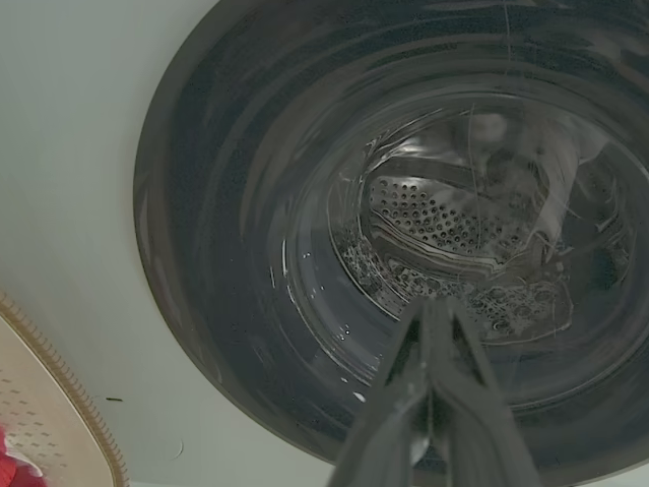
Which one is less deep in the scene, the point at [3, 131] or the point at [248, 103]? point at [248, 103]
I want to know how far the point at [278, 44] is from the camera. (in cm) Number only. 30.9
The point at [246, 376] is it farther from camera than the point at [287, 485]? no
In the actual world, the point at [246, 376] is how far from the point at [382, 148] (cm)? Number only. 23.1
